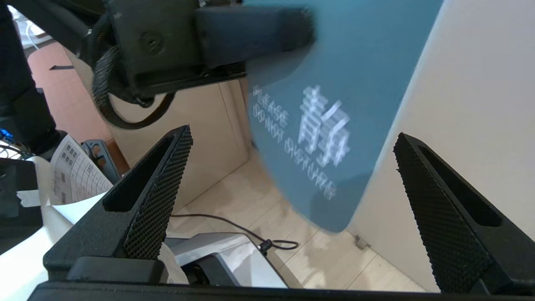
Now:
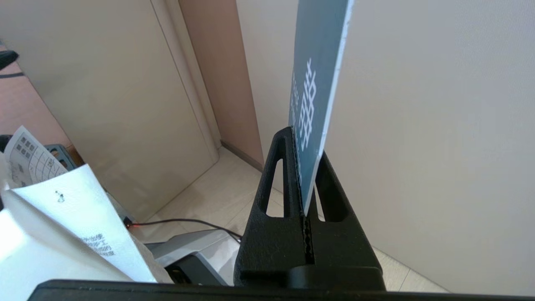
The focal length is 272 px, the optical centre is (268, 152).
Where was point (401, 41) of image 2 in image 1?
[449, 68]
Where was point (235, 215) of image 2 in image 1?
[259, 217]
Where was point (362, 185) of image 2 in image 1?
[391, 207]
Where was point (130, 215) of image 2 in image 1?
hidden
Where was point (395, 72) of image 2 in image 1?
[439, 99]
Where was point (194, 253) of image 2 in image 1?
[215, 254]
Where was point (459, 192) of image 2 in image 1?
hidden
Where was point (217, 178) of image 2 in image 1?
[245, 178]
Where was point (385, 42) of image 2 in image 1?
[431, 67]
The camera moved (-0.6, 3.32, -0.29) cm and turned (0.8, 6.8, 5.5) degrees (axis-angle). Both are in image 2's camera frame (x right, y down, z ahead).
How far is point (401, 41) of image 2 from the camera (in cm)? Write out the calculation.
In image 1: (449, 68)
Lens distortion: small
With the camera's turn undone = (449, 68) rotated by (-0.8, -6.8, -5.5) degrees = (397, 63)
Parallax in y = 63 - 41 = 22 px
Pixels from centre = 63 - 152 = -89 px
Depth = (focal length × move down - pixels from centre × move ahead) / parallax = (272 × 3.32 - (-89) × (-0.29)) / 22 = (903.04 - 25.81) / 22 = 877.23 / 22 = 39.9 cm
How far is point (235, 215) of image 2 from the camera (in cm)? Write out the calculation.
In image 1: (259, 217)
Lens distortion: small
With the camera's turn undone = (259, 217) rotated by (-0.8, -6.8, -5.5) degrees = (233, 224)
Parallax in y = 224 - 215 = 9 px, too small to triangulate
Estimated depth ≈ 100.7 cm
